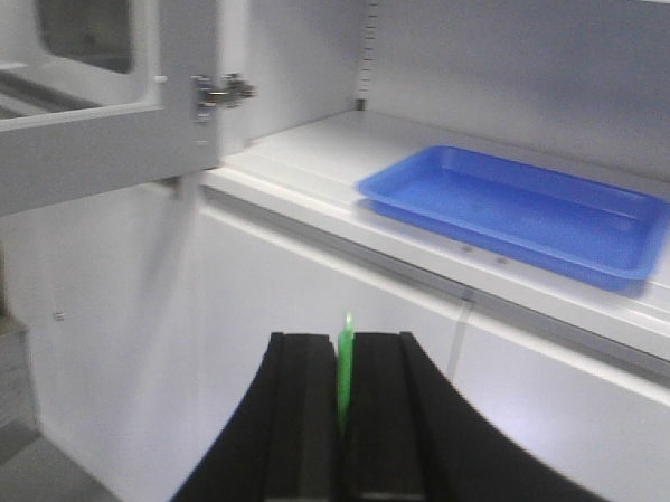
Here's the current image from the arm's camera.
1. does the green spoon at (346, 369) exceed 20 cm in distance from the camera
no
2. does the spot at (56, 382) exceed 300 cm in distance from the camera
no
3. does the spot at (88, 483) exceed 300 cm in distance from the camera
no
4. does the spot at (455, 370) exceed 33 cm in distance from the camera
yes
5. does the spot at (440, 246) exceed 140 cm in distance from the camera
no
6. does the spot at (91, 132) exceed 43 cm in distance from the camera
yes
